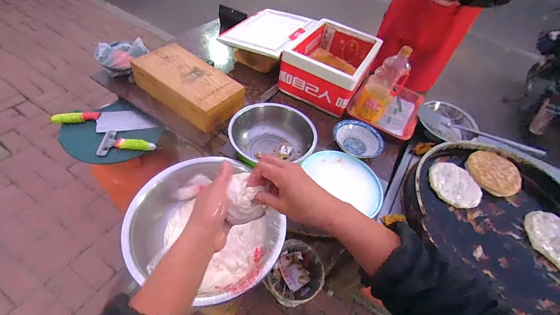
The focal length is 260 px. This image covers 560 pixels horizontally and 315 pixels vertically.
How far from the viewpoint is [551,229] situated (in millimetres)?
799

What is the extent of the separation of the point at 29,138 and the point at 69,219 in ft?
2.495

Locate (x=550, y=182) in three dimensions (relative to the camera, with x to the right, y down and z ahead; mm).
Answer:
(940, 87, 889)

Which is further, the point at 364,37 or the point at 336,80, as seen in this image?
the point at 364,37

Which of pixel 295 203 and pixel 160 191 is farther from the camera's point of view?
pixel 160 191

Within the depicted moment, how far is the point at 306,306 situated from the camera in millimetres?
1235

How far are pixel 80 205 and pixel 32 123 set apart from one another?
825mm

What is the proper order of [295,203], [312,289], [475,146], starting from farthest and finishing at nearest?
1. [312,289]
2. [475,146]
3. [295,203]

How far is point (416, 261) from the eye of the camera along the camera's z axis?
1.009ft

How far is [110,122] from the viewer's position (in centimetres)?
87.1

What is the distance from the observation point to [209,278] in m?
0.607

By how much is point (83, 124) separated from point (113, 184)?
0.903 feet

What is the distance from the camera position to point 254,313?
1.181 meters

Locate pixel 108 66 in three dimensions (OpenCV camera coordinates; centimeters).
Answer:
(-60.9, -32.3, 90.8)

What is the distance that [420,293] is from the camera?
11.52 inches

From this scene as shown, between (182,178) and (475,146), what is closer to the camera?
(182,178)

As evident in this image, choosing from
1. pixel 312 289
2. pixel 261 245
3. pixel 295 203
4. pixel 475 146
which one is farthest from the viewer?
pixel 312 289

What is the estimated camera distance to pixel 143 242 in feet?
1.965

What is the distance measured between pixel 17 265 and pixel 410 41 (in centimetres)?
220.8

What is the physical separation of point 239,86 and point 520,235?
102.1cm

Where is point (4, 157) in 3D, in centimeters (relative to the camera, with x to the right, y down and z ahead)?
(-169.2, 0.1, 157.4)

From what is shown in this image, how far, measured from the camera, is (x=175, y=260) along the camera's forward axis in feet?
0.945

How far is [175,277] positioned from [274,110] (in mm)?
659
